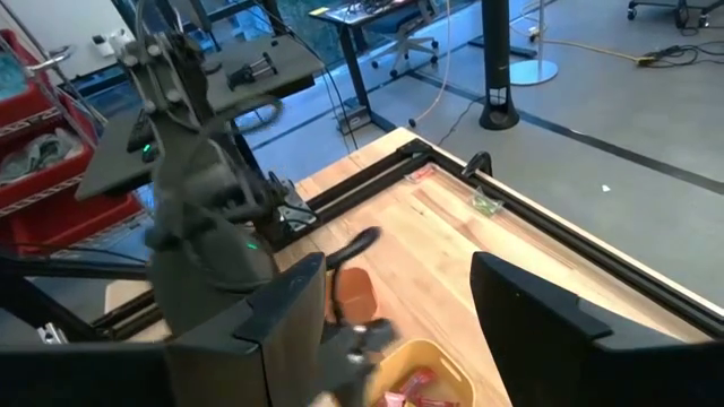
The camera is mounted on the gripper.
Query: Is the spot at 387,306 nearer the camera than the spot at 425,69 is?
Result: yep
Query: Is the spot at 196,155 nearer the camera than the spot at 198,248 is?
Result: nope
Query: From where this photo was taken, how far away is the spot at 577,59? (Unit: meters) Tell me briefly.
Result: Roughly 2.95 metres from the viewpoint.
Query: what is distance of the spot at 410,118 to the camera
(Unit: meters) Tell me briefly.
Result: Estimated at 2.88 metres.
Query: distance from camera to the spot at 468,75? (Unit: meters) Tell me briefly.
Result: Approximately 3.19 metres.
